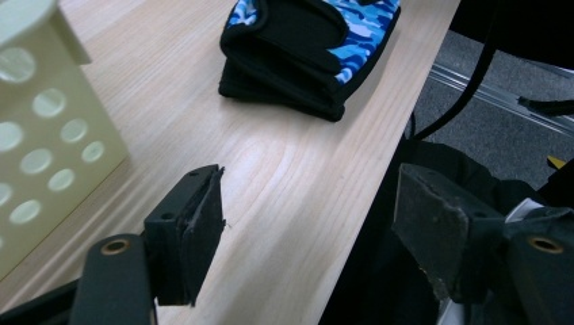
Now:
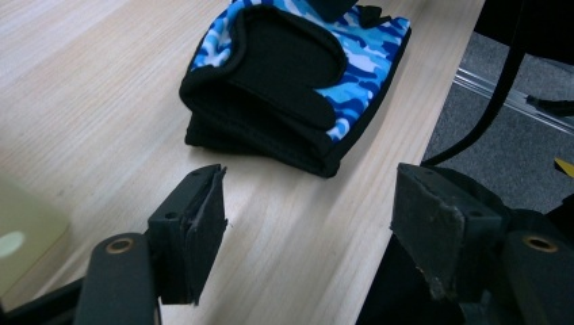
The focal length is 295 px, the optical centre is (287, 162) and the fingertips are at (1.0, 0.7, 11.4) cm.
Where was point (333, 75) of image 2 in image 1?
[337, 40]
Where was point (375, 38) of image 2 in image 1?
[371, 12]
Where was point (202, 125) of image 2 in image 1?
[235, 71]
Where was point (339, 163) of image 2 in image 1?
[344, 106]
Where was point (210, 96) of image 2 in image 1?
[242, 48]
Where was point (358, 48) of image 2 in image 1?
[357, 19]
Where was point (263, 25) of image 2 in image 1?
[280, 1]
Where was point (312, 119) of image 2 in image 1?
[323, 65]
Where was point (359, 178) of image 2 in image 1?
[361, 123]
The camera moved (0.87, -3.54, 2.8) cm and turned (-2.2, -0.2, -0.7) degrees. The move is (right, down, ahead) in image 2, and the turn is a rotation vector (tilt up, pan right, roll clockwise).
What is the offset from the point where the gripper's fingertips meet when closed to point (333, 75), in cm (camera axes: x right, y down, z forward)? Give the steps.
Match in image 1: (337, 40)
Lens distortion: small
Without the rotation = (337, 40) rotated by (2.2, 0.2, 0.7) degrees = (340, 27)
Shift in y = 27 - 75 = -48 px
Pixels from centre = 27 - 162 = -135 px
Depth = (focal length · move down - pixels from centre · move ahead) / shift = (295 · (-3.54) - (-135) · 2.8) / (-48) = (-1044.3 - (-378)) / (-48) = -666.3 / (-48) = 13.9 cm
Right of the camera = (x - centre x) · depth / focal length = (333 - 287) · 13.9 / 295 = 2.2 cm
Down from the camera = (y - centre y) · depth / focal length = (75 - 162) · 13.9 / 295 = -4.1 cm
From the fingertips = (right, down, depth) - fingertips = (2.2, -4.1, 13.9) - (1.0, 0.7, 11.4) = (1.2, -4.8, 2.5) cm
Between the fingers? no
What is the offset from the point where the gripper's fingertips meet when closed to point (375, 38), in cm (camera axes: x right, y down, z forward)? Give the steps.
Match in image 1: (371, 12)
Lens distortion: small
Without the rotation = (371, 12) rotated by (2.2, 0.2, 0.7) degrees = (376, -2)
Shift in y = -2 - 38 = -40 px
Pixels from centre = -2 - 162 = -164 px
Depth = (focal length · move down - pixels from centre · move ahead) / shift = (295 · (-3.54) - (-164) · 2.8) / (-40) = (-1044.3 - (-459.2)) / (-40) = -585.1 / (-40) = 14.6 cm
Right of the camera = (x - centre x) · depth / focal length = (375 - 287) · 14.6 / 295 = 4.4 cm
Down from the camera = (y - centre y) · depth / focal length = (38 - 162) · 14.6 / 295 = -6.1 cm
From the fingertips = (right, down, depth) - fingertips = (4.4, -6.1, 14.6) - (1.0, 0.7, 11.4) = (3.4, -6.8, 3.2) cm
Between the fingers? no
